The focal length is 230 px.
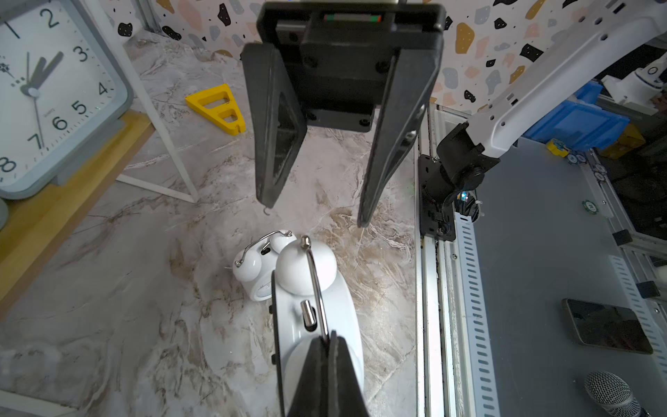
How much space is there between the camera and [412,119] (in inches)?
4.39

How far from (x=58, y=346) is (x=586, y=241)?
951 mm

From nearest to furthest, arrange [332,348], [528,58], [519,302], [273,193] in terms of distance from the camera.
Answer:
[332,348], [273,193], [519,302], [528,58]

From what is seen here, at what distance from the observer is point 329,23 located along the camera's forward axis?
121mm

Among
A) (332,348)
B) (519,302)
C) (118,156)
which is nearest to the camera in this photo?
(332,348)

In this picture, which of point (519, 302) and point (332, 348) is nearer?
point (332, 348)

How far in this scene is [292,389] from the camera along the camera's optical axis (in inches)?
4.43

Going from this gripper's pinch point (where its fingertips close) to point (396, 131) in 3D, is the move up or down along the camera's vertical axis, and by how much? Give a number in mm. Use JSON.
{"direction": "up", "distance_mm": 88}

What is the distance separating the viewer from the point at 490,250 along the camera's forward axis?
0.469 metres

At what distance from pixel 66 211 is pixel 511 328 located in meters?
0.603

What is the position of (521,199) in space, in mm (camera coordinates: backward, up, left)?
(-555, 38, -456)

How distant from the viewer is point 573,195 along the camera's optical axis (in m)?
0.600

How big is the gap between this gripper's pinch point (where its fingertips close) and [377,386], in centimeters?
29.3

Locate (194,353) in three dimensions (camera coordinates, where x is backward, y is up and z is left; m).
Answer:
(-0.302, -0.165, 0.175)

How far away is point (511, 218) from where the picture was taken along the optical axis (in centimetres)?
52.2

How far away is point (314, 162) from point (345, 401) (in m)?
0.452

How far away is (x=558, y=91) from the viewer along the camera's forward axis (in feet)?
0.982

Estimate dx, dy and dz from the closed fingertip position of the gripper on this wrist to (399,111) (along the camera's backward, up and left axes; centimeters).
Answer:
(-1.5, 9.7, -3.3)

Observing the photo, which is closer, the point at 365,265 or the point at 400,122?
the point at 400,122

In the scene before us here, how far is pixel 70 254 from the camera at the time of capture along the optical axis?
0.325 meters

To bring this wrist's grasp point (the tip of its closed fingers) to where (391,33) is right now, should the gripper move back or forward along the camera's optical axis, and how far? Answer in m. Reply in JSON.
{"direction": "forward", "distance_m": 0.018}

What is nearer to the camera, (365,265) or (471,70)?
(365,265)

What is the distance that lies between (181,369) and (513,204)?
69.2 cm

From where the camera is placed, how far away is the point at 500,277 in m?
0.444

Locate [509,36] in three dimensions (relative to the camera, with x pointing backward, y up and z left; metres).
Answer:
(-0.510, 0.368, -0.393)

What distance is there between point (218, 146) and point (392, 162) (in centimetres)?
43.1
